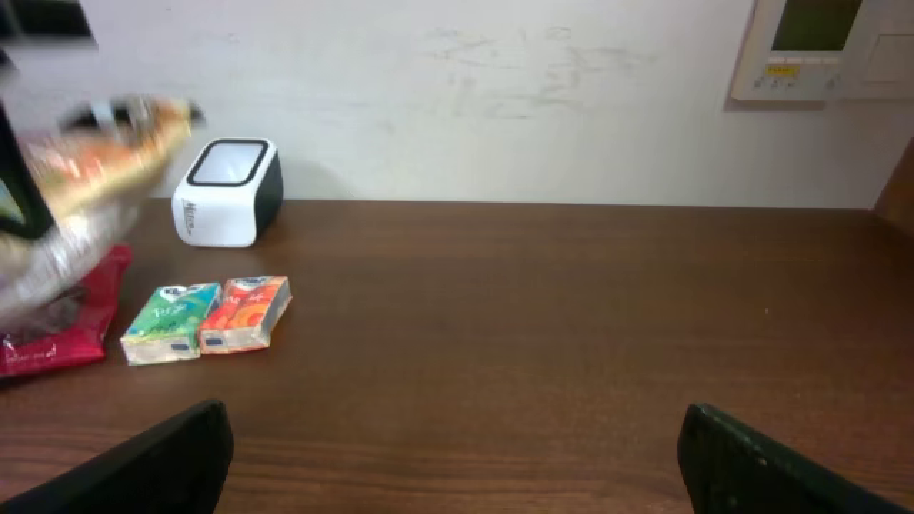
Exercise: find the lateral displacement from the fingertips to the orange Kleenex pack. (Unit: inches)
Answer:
left 6.5
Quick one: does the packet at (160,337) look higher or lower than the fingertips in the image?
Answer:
higher
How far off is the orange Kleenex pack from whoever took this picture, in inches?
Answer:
13.7
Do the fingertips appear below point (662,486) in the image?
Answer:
no
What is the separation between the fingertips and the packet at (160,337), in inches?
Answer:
12.9
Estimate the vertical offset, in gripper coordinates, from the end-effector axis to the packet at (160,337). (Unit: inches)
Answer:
down 5.0
